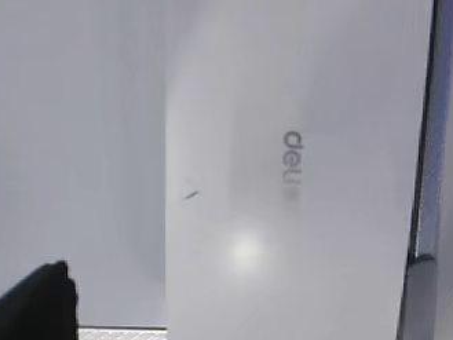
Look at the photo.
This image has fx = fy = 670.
> Verify: TCP axis passes within 30 mm of the eraser at column 298, row 132.
A) No
B) Yes
B
> Robot self-check: advance 60 mm in gripper direction; still short of the eraser at column 298, row 132?
A) Yes
B) No
B
